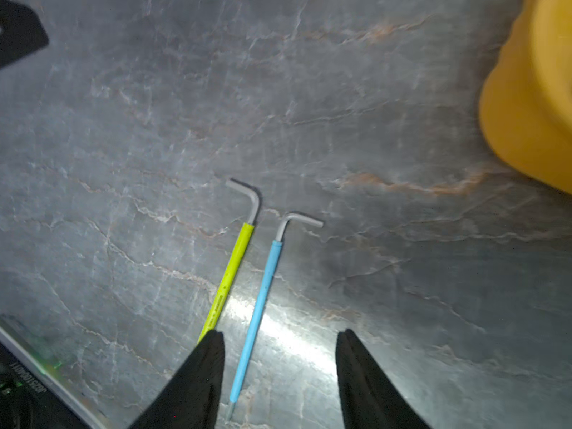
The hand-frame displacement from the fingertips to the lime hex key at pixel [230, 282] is 34 mm to the left, 35 mm down and 73 mm forward.
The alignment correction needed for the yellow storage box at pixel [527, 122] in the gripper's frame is 104 mm to the right and 74 mm up.
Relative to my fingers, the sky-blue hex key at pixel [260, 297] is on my left.
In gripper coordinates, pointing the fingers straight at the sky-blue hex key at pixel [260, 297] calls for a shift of 12 mm to the left and 38 mm down.
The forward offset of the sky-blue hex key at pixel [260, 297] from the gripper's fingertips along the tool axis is 63 mm.
